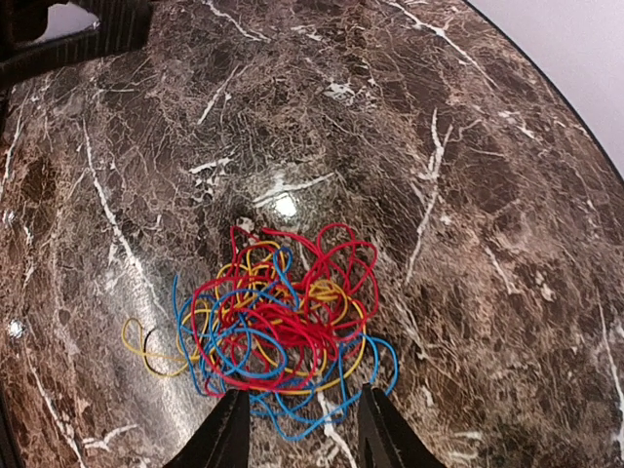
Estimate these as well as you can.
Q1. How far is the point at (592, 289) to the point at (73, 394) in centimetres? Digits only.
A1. 47.5

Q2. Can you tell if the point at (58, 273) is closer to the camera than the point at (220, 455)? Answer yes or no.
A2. No

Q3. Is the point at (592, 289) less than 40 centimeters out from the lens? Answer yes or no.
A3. Yes

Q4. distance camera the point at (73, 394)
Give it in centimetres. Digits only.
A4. 23.1

